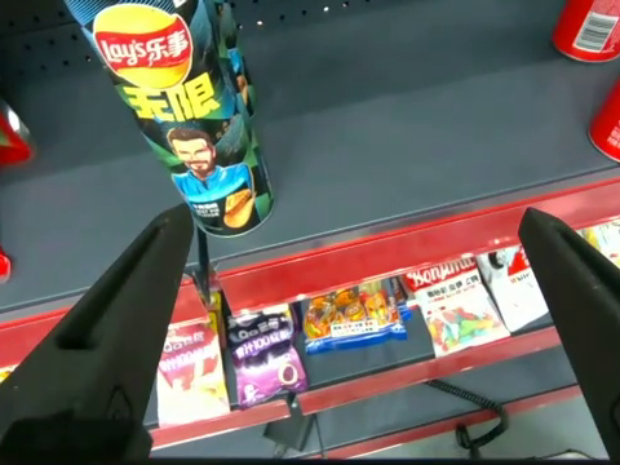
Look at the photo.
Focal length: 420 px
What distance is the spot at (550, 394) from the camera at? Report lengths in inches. 39in
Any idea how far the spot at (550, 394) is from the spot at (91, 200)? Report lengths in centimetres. 107cm
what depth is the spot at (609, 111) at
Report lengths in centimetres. 32cm
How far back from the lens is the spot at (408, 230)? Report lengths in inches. 12in
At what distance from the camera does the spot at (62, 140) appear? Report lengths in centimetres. 42cm
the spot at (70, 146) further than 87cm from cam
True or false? false
